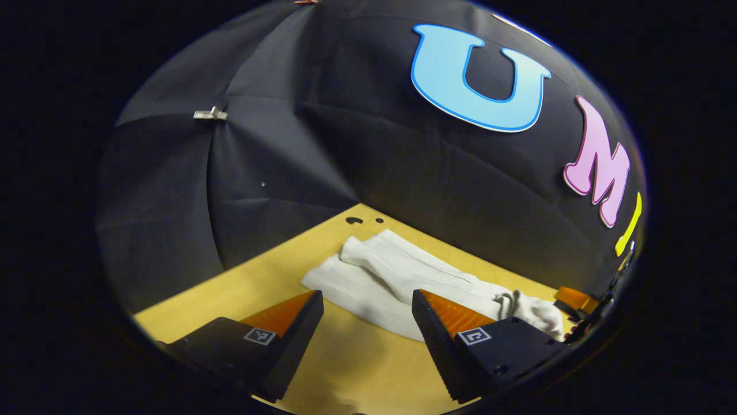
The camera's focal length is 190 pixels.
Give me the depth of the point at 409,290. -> about 26.6 centimeters
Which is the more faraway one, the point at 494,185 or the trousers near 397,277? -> the point at 494,185
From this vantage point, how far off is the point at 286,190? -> about 52.3 centimeters
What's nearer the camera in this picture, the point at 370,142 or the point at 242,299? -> the point at 242,299
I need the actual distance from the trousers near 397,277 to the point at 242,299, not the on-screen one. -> about 24.6 centimeters
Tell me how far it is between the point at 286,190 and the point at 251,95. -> about 37.3 centimeters
